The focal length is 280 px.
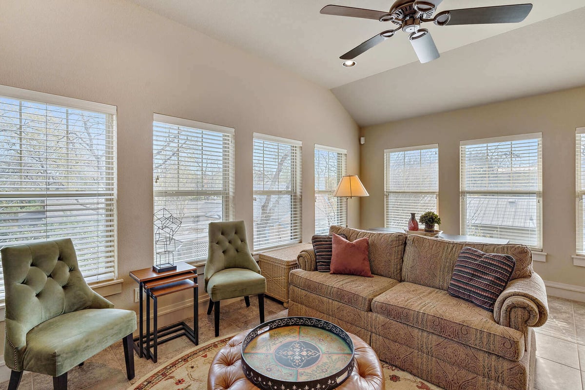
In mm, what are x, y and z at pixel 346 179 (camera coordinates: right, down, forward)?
(759, -223, 3934)

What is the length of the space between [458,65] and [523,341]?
3.25m

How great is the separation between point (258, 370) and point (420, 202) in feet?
13.8

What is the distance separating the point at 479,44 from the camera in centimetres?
321

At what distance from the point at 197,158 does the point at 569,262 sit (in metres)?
4.75

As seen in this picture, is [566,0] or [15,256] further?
[566,0]

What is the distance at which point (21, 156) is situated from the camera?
7.00ft

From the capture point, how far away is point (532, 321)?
171cm

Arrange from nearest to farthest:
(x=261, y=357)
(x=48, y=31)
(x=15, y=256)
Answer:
(x=261, y=357), (x=15, y=256), (x=48, y=31)

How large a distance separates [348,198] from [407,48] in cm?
269

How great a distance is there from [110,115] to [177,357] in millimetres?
2205

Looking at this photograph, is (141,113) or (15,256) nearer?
(15,256)

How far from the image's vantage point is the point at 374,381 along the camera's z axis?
137cm

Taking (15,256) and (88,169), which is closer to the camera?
(15,256)

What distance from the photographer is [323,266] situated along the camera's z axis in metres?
2.99

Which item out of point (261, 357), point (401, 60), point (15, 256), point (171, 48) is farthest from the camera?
point (401, 60)

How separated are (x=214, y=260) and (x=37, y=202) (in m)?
1.56

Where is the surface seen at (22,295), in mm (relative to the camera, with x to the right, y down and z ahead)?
(-1715, 637, 1773)

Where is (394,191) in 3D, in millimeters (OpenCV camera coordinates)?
(1866, -67, 5098)

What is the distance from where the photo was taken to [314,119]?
453 centimetres

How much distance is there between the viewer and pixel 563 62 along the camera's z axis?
3.17 m

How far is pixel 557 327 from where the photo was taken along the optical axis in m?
2.79

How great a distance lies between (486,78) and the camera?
3.65m
